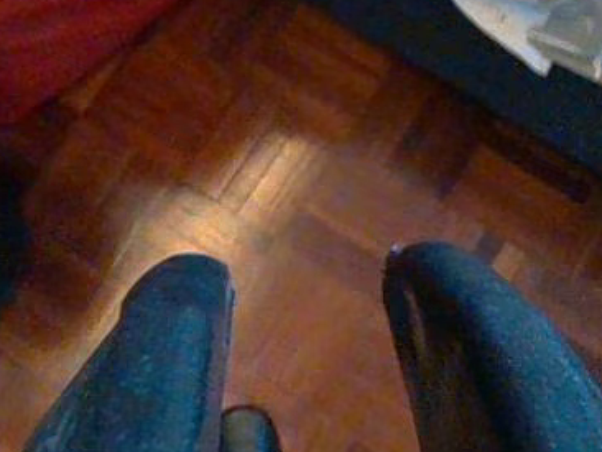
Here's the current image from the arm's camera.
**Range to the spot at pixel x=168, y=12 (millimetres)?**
approx. 708 mm

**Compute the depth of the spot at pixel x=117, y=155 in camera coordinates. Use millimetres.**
approx. 699 mm

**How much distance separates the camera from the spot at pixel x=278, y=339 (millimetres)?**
approx. 672 mm

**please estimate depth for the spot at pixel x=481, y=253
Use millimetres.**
approx. 678 mm

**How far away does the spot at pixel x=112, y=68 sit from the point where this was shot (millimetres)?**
approx. 705 mm

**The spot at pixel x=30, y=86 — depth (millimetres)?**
approx. 665 mm

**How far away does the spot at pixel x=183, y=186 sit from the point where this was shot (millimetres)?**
approx. 694 mm

